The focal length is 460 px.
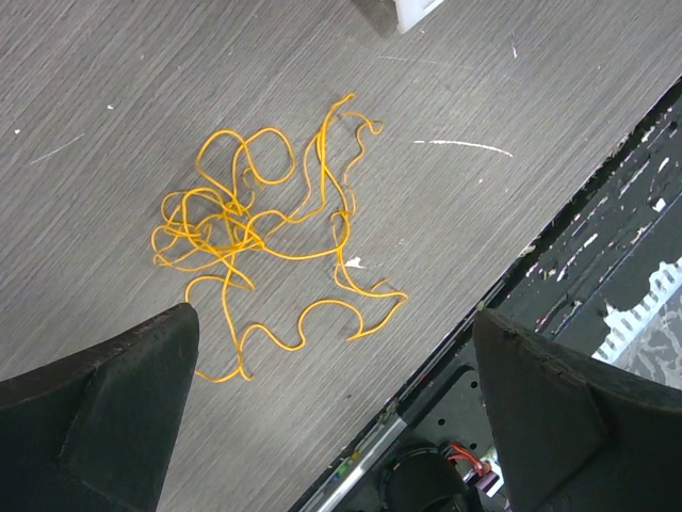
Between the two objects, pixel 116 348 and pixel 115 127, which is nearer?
pixel 116 348

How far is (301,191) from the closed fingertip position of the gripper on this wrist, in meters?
0.184

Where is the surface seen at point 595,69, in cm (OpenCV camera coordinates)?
(19.3, -14.1, 34.7)

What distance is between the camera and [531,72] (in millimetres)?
336

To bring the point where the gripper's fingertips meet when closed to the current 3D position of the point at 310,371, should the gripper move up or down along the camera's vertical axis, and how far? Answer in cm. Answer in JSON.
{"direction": "down", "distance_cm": 6.9}

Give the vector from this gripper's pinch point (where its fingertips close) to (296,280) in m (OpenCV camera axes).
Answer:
(-0.030, -0.001, 0.183)

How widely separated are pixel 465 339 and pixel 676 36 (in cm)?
28.7

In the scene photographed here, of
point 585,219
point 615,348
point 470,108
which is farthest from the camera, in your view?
point 615,348

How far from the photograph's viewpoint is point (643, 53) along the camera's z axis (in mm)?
352

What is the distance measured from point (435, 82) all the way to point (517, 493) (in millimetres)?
279

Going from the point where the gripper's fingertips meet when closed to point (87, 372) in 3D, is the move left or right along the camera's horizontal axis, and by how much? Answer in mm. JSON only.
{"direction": "left", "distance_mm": 47}

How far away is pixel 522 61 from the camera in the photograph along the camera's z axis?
0.334 meters

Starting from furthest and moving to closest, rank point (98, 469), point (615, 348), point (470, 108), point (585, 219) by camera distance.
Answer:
point (615, 348) > point (585, 219) > point (470, 108) > point (98, 469)

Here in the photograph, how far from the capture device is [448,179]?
0.340 meters

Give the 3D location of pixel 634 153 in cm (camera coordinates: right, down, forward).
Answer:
(23.6, -8.3, 36.8)

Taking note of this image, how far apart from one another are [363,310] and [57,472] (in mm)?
280

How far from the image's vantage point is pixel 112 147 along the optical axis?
29.0cm

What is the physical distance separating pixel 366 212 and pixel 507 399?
0.228 metres

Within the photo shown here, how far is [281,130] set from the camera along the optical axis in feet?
1.014

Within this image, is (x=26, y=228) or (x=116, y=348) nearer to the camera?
(x=116, y=348)

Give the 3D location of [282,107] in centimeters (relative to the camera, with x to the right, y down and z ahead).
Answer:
(-3.8, -9.9, 30.6)

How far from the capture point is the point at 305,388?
351mm

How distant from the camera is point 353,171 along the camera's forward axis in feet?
1.065

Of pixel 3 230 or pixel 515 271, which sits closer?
pixel 3 230

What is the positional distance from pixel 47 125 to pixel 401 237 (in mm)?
242

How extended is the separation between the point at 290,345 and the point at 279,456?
0.093 m

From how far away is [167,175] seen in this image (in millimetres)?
300
